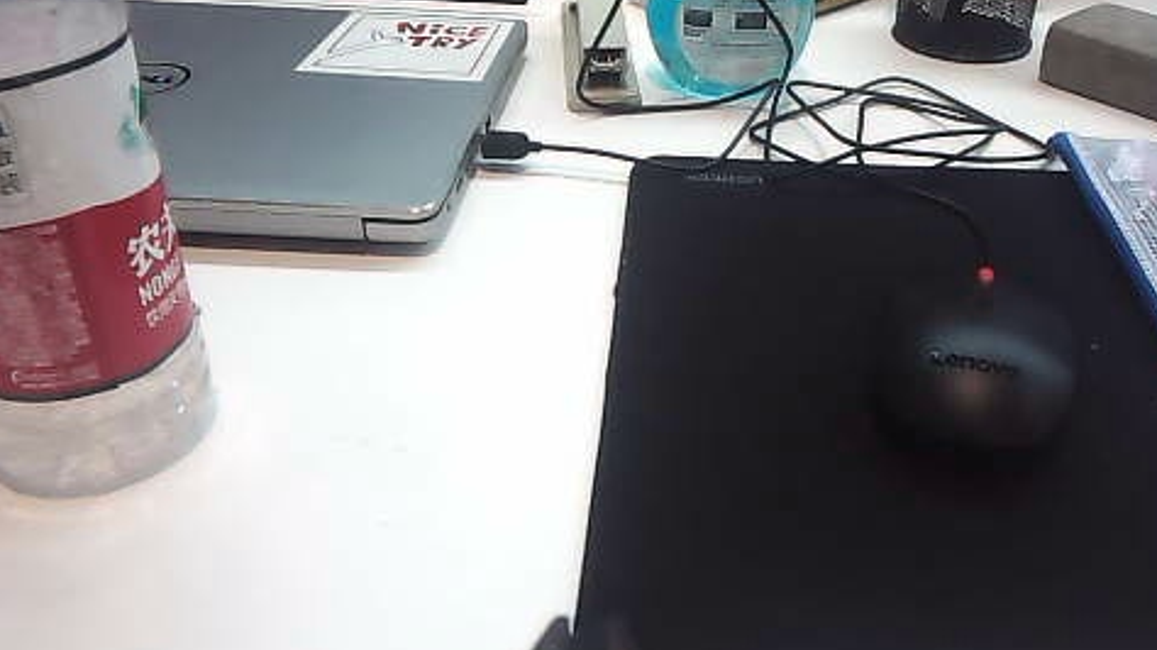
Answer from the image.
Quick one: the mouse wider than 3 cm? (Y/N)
Y.
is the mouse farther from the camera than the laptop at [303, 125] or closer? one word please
closer
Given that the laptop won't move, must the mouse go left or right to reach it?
left
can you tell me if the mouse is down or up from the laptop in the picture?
down
